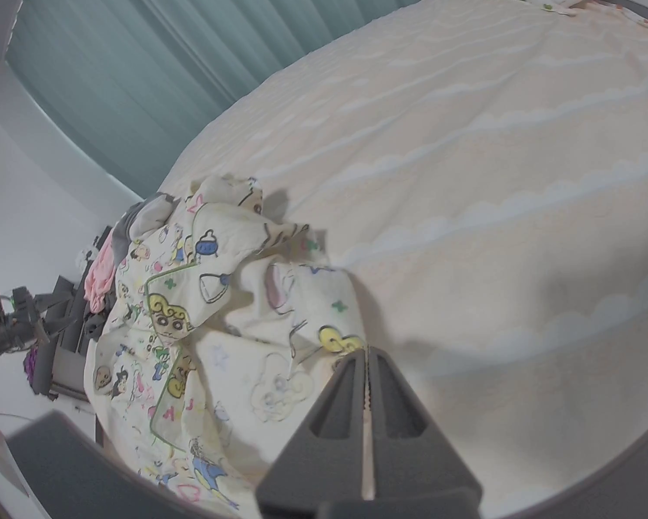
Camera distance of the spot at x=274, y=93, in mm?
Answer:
Roughly 595 millimetres.
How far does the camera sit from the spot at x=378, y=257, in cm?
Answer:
Roughly 14.3 centimetres.
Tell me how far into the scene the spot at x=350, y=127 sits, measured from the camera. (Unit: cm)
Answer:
Roughly 23.3 centimetres.
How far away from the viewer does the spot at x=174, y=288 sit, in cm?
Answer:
Roughly 14.9 centimetres.
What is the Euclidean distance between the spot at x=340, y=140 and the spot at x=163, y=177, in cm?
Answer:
Roughly 239.4 centimetres.
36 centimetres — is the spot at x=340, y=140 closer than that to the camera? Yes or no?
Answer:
Yes.
